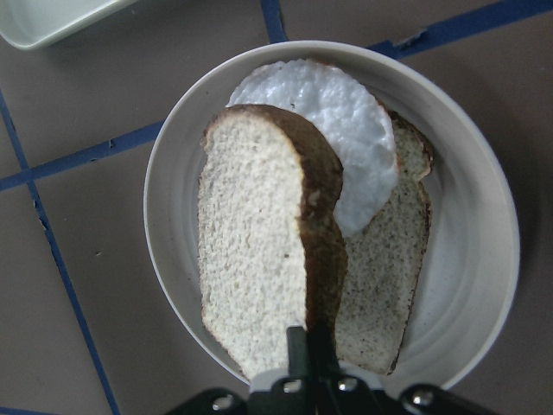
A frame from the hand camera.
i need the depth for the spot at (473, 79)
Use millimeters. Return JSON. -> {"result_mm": 178}
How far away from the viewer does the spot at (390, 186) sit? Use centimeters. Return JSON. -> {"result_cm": 18.3}
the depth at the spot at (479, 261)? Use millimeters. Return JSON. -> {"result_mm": 184}
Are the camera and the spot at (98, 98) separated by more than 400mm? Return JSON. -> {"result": false}
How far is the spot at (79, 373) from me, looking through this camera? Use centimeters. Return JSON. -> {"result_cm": 36.9}
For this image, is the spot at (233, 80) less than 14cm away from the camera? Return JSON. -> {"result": false}
